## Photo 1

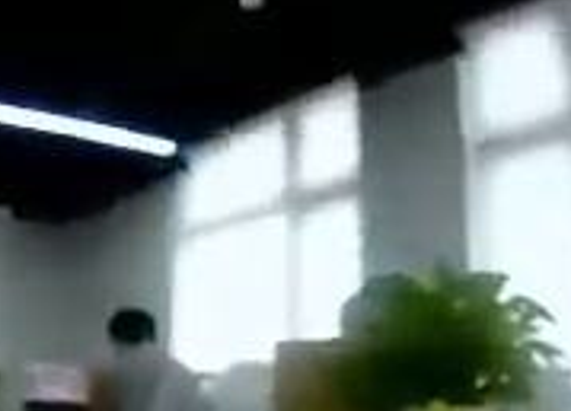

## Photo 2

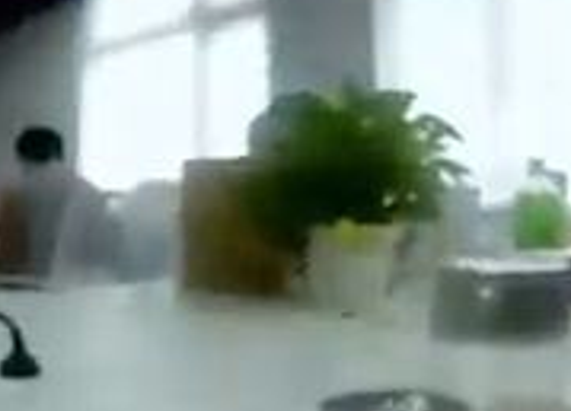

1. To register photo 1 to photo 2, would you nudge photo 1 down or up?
Up
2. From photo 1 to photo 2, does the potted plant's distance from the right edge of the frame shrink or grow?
Grow
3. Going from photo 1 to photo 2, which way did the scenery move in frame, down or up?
Up
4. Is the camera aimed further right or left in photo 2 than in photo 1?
Right
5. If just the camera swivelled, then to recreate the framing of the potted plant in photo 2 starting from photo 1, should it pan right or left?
Right
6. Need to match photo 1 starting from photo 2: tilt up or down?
Up
